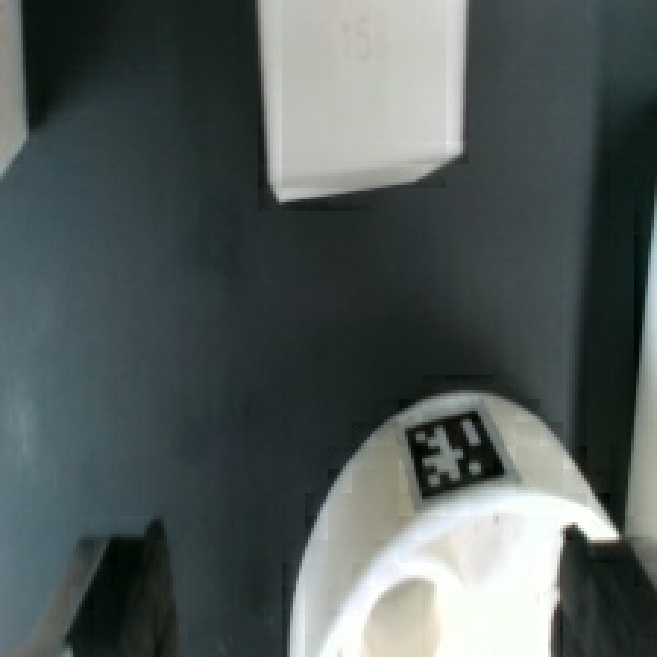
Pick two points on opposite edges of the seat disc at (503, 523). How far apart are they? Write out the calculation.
Actual size ≈ 7.4 cm
Edges: (315, 523), (611, 523)
Size in the image = 611 − 315 = 296 px
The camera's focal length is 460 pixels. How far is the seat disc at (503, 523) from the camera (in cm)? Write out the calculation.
Distance = focal length × actual size ÷ size in the image = 460 × 7.4 ÷ 296 = 11.5 cm
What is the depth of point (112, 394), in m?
0.12
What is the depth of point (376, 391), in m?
0.13
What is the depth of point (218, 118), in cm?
11.4
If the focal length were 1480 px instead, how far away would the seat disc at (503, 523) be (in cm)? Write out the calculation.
Distance = focal length × actual size ÷ size in the image = 1480 × 7.4 ÷ 296 = 37.0 cm
